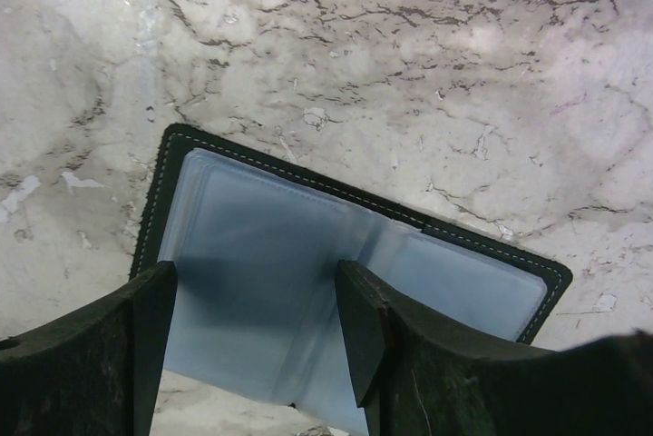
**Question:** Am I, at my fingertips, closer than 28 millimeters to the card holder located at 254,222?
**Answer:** Yes

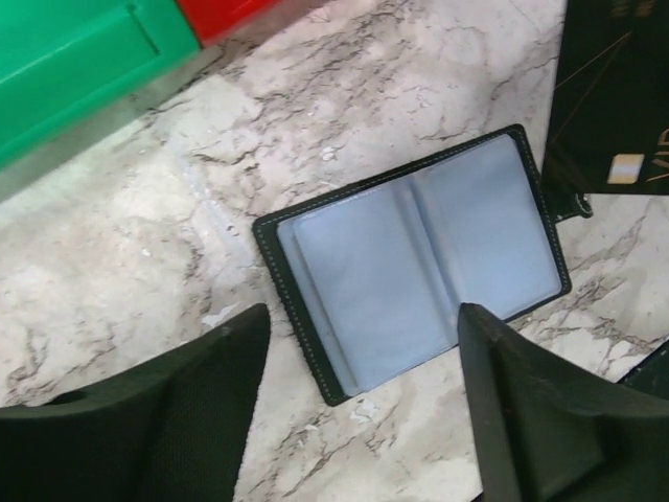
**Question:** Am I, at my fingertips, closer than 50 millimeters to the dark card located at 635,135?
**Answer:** No

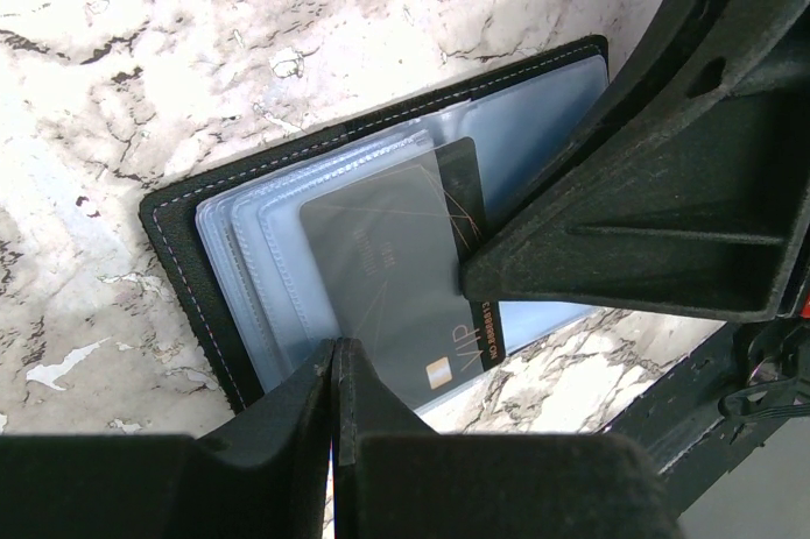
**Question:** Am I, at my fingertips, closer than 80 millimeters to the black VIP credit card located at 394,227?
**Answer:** Yes

